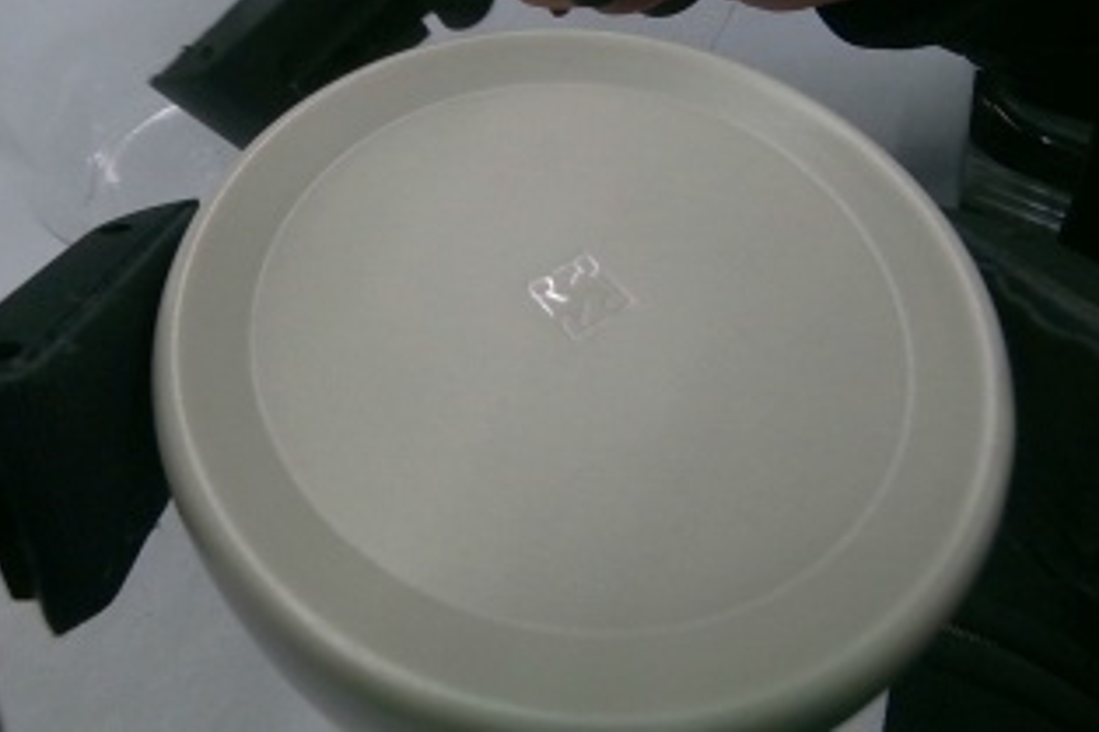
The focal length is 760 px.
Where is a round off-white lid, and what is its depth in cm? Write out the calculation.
Position in the image: (586, 411)
Opposite edges: (159, 381), (1006, 381)
Size in pixels = 1006 - 159 = 847 px
Actual size ≈ 7.9 cm
Distance from the camera = focal length · actual size / size in pixels = 760 · 7.9 / 847 = 7.1 cm
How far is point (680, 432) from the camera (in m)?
0.071
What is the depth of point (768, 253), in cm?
8.1
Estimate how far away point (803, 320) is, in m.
0.077
